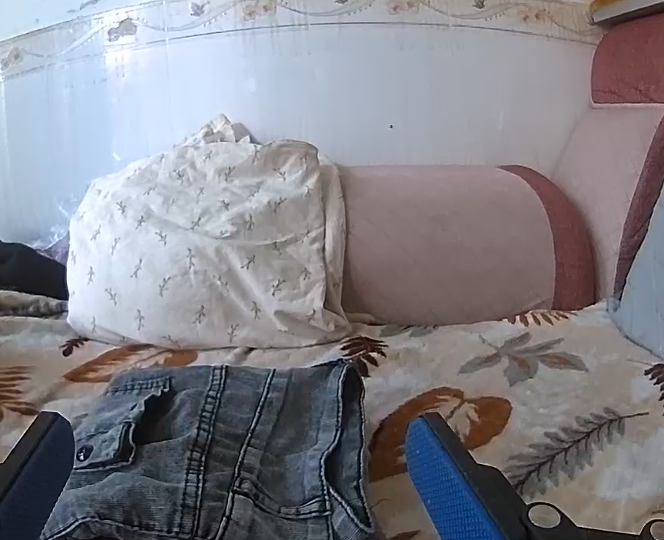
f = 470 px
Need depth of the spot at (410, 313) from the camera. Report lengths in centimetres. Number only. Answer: 66.0
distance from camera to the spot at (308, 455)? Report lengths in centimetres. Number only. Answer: 30.0
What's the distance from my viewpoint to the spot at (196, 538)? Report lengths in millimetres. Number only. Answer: 209
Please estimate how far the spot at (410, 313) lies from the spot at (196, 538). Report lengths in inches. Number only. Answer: 19.3
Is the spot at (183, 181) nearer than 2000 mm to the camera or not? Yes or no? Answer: yes
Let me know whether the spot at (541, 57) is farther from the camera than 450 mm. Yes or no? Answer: yes
